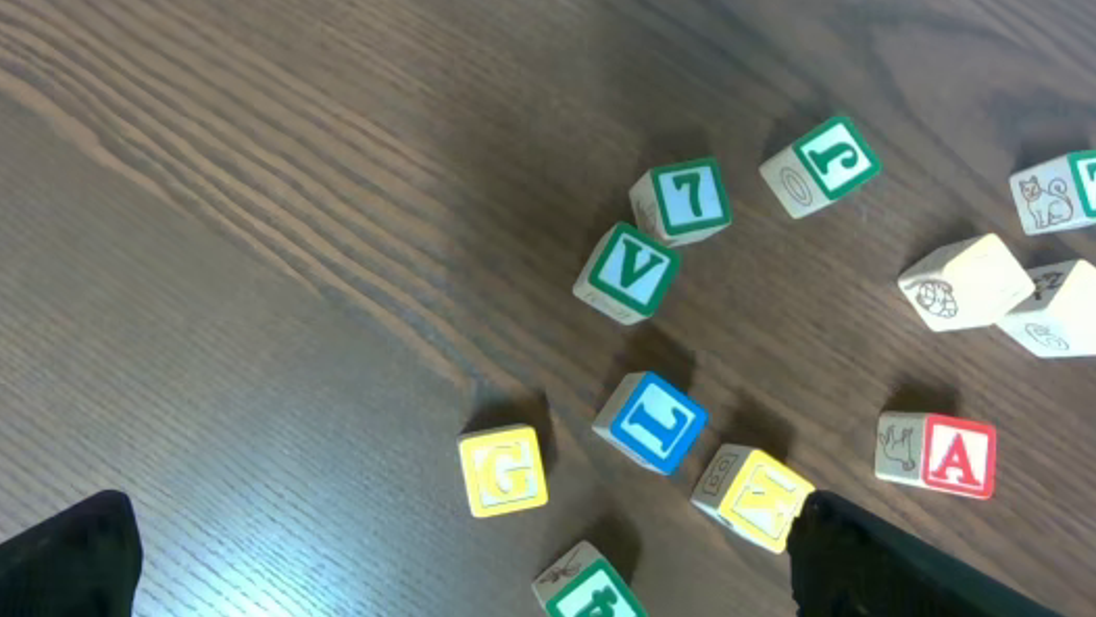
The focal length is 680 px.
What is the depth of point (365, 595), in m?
0.281
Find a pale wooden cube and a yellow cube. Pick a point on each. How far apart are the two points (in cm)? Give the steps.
Pale wooden cube: at (1063, 322), depth ≈ 28.0 cm
Yellow cube: at (499, 451), depth ≈ 26.3 cm
Difference across the image ≈ 24.2 cm
Depth difference = 28.0 − 26.3 = 1.7 cm
Straight-line distance = √(difference across the image² + depth difference²) = √(24.2² + 1.7²) = 24.3 cm
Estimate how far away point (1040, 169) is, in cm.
30.2
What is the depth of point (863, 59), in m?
0.326
